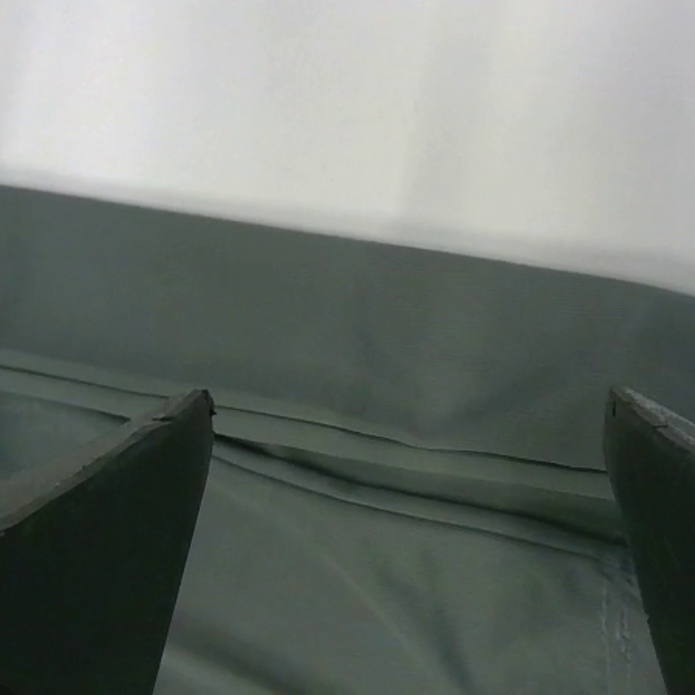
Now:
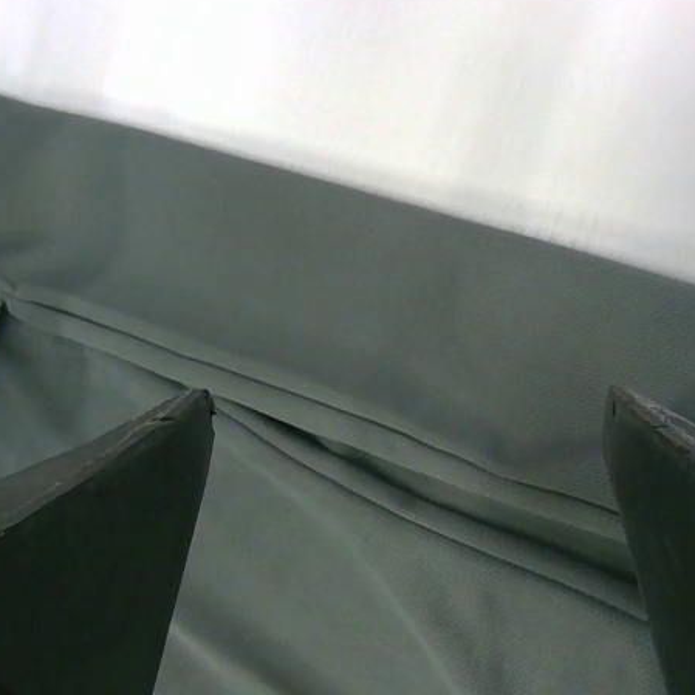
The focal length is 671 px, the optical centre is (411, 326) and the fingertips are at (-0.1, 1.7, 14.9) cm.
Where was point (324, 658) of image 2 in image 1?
[288, 641]
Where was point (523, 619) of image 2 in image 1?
[455, 566]
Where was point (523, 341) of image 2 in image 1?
[432, 334]
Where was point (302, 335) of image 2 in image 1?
[238, 357]
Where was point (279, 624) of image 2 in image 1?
[244, 619]
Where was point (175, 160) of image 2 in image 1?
[106, 218]
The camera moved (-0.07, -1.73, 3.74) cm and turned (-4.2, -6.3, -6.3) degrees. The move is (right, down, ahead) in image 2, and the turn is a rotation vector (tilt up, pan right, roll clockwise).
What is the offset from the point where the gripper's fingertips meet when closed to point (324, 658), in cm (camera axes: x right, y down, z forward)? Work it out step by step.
In image 1: (288, 641)
Lens distortion: small
With the camera's turn undone = (288, 641) rotated by (4.2, 6.3, 6.3) degrees = (336, 568)
Shift in y = 568 - 658 = -90 px
Pixels from centre = 568 - 326 = 242 px
Depth = (focal length × move down - pixels from centre × move ahead) / shift = (671 × (-1.73) - 242 × 3.74) / (-90) = (-1160.83 - 905.08) / (-90) = -2065.91 / (-90) = 23.0 cm
Right of the camera = (x - centre x) × depth / focal length = (324 - 411) × 23.0 / 671 = -3.0 cm
Down from the camera = (y - centre y) × depth / focal length = (658 - 326) × 23.0 / 671 = 11.4 cm
Offset = (right, down, depth) - fingertips = (-3.0, 11.4, 23.0) - (-0.1, 1.7, 14.9) = (-2.9, 9.7, 8.1) cm
Between the fingers? no
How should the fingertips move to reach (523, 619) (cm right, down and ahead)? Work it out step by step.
In image 1: (455, 566)
Lens distortion: small
With the camera's turn undone = (455, 566) rotated by (4.2, 6.3, 6.3) degrees = (504, 522)
Shift in y = 522 - 619 = -97 px
Pixels from centre = 522 - 326 = 196 px
Depth = (focal length × move down - pixels from centre × move ahead) / shift = (671 × (-1.73) - 196 × 3.74) / (-97) = (-1160.83 - 733.04) / (-97) = -1893.87 / (-97) = 19.5 cm
Right of the camera = (x - centre x) × depth / focal length = (523 - 411) × 19.5 / 671 = 3.3 cm
Down from the camera = (y - centre y) × depth / focal length = (619 - 326) × 19.5 / 671 = 8.5 cm
Offset = (right, down, depth) - fingertips = (3.3, 8.5, 19.5) - (-0.1, 1.7, 14.9) = (3.4, 6.8, 4.6) cm
Between the fingers? no
